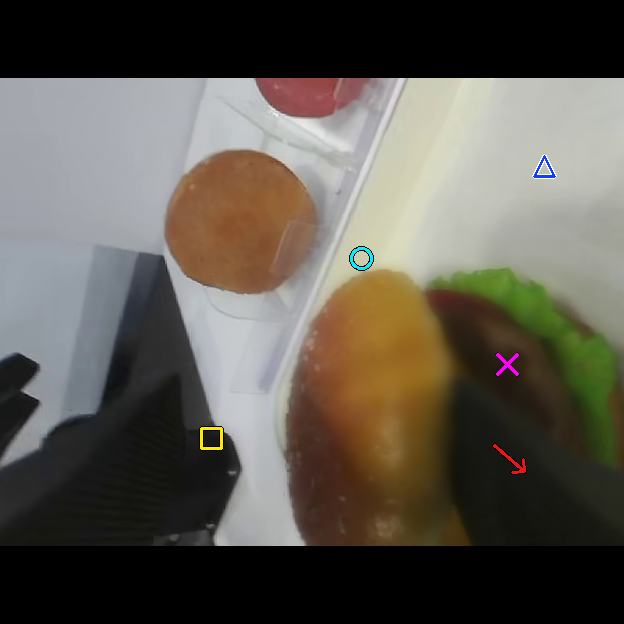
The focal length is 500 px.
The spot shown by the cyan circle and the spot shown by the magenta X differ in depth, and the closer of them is the spot shown by the magenta X.
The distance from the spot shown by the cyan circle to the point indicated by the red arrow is eight inches.
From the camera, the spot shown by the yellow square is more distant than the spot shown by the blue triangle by eleven inches.
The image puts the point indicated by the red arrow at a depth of three inches.
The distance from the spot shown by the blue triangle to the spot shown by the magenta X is four inches.
